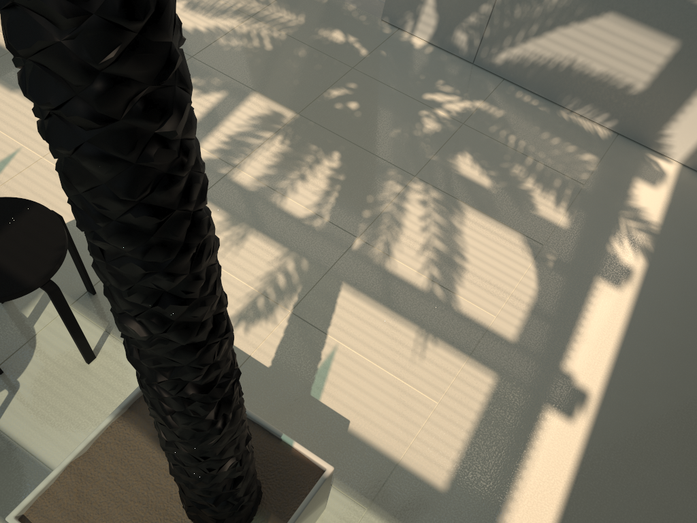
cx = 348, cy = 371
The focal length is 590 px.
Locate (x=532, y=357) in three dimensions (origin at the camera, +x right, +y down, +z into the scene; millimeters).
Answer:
(1221, -98, 3935)

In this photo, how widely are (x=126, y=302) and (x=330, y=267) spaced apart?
9.92 ft

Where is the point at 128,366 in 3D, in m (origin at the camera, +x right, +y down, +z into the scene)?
(-1.34, -0.04, 3.61)

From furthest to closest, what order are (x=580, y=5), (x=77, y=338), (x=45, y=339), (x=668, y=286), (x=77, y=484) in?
(x=580, y=5), (x=668, y=286), (x=45, y=339), (x=77, y=338), (x=77, y=484)

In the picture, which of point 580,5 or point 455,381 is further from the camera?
point 580,5

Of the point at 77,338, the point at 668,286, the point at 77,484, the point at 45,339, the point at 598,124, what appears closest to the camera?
the point at 77,484

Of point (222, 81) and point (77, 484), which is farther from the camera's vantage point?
point (222, 81)

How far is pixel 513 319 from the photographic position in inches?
160

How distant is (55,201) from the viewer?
4.19 meters

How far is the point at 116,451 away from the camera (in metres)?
2.70

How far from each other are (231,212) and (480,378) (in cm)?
214

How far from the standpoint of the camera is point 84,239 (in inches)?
159

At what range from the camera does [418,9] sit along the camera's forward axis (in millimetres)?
5449

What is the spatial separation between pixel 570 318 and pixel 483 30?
2.91m

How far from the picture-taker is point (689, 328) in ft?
13.7

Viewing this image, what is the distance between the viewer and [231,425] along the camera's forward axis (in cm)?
177

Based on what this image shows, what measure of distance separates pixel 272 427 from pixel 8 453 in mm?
1596

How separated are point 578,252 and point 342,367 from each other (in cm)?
209

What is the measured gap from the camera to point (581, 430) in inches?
146

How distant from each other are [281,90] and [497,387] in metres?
3.16

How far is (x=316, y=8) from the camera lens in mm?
5681

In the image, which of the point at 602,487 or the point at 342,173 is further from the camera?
the point at 342,173

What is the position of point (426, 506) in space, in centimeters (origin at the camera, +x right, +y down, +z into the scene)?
(44, 76, 336)
